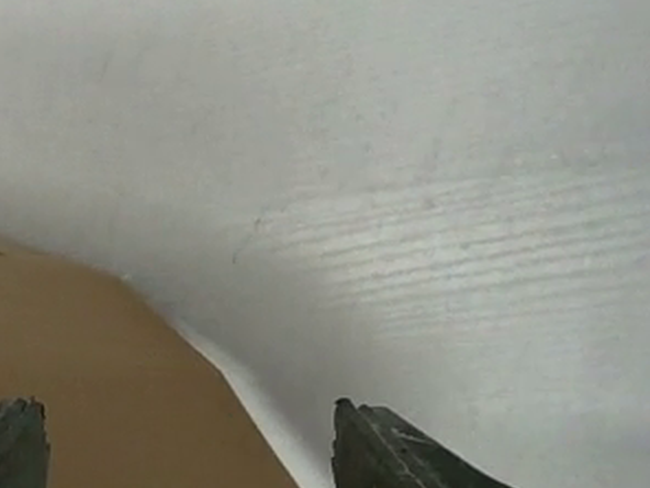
Say the depth of the spot at pixel (185, 434). [millimeters] Answer: Looking through the camera, the spot at pixel (185, 434) is about 261 mm away.
How far away from the viewer does the spot at pixel (51, 258) sit, in millimeters? Answer: The camera sees the spot at pixel (51, 258) at a depth of 318 mm.
The spot at pixel (66, 464) — depth, in millimeters? Answer: Measured from the camera, the spot at pixel (66, 464) is 211 mm away.
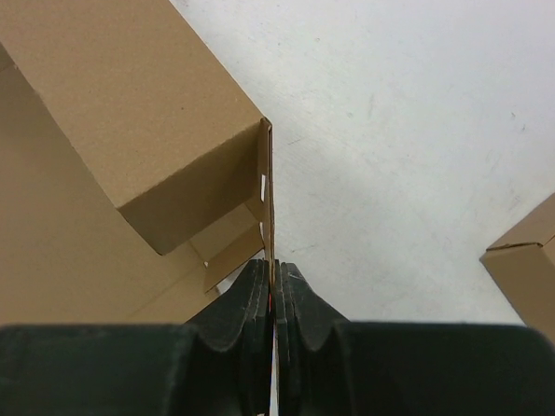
Say the depth of the spot at pixel (496, 16). [millimeters] Answer: Looking through the camera, the spot at pixel (496, 16) is about 393 mm away.
How far away from the viewer does the spot at pixel (104, 292) sit, in millimeters? Answer: The camera sees the spot at pixel (104, 292) at a depth of 289 mm.
The spot at pixel (506, 116) — depth, in millimeters? Answer: Measured from the camera, the spot at pixel (506, 116) is 368 mm away.
